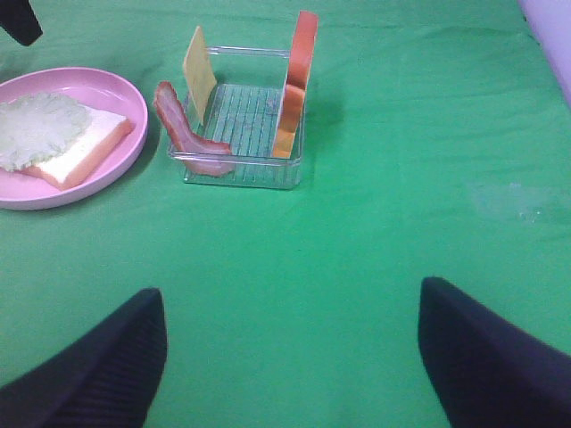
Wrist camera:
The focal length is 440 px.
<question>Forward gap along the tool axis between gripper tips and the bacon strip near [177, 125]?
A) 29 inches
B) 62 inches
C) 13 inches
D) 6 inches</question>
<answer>C)</answer>
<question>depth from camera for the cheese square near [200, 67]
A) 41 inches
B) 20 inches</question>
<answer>B)</answer>
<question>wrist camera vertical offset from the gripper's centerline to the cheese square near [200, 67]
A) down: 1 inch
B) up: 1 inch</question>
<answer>B)</answer>
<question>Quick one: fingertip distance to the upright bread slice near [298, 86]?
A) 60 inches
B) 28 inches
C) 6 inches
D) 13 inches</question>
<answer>D)</answer>
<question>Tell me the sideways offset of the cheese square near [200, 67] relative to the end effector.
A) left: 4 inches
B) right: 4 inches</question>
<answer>A)</answer>
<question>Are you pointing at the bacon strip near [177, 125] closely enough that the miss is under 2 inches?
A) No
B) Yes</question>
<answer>A)</answer>
